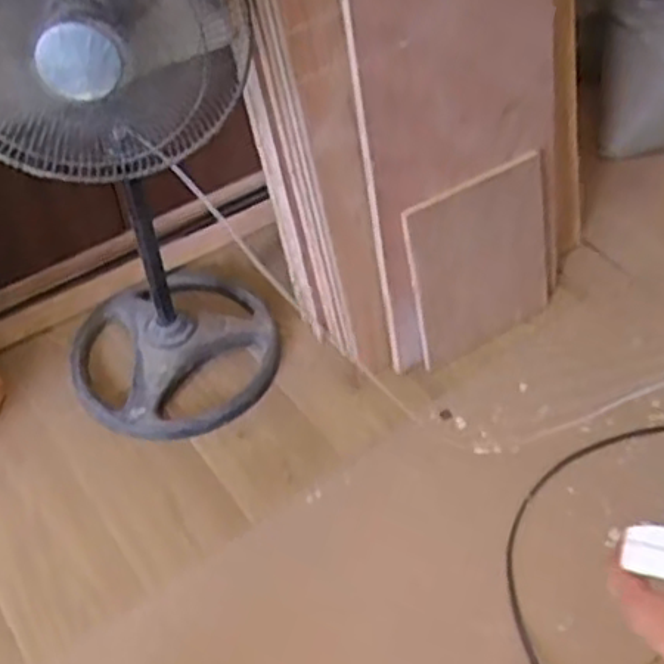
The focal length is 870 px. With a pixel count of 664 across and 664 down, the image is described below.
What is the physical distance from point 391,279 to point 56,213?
671 mm

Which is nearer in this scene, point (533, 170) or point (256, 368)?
point (533, 170)

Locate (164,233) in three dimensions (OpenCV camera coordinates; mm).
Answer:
(-337, -198, 1756)

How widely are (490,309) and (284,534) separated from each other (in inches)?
22.31

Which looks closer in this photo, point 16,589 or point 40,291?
point 16,589

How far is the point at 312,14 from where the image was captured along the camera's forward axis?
4.044 ft

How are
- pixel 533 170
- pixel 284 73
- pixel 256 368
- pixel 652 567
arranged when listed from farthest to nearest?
1. pixel 256 368
2. pixel 533 170
3. pixel 284 73
4. pixel 652 567

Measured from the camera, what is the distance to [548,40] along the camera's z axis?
1.449 meters

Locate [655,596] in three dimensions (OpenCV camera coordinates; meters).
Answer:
(0.147, 0.120, 0.390)

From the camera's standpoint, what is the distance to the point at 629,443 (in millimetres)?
1446

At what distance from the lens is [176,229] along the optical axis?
1746mm

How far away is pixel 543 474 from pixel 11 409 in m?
0.950

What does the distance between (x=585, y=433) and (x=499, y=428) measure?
0.153m

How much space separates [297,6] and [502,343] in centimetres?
70.5

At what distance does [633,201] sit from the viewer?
1.744 m

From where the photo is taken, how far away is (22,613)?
1.349m

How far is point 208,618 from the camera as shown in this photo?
1.281m

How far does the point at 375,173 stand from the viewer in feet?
4.525

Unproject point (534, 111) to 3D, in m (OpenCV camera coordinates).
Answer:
(0.348, -0.378, 1.481)

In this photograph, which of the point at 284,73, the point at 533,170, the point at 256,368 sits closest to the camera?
the point at 284,73

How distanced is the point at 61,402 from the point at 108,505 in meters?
0.242

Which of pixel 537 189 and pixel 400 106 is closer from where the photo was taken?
pixel 400 106

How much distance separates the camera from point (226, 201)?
1.812 metres
